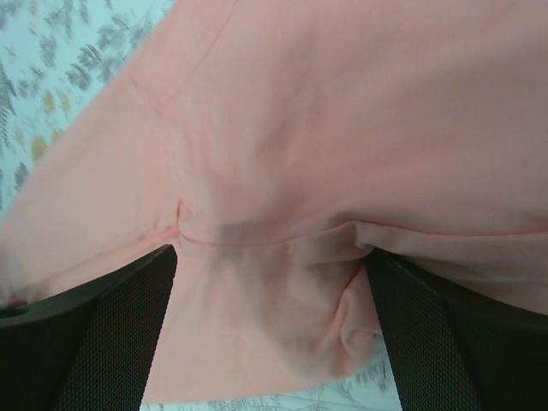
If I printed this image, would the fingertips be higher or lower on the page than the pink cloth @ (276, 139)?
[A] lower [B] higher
A
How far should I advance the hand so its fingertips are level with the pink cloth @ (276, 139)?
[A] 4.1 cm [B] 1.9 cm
A
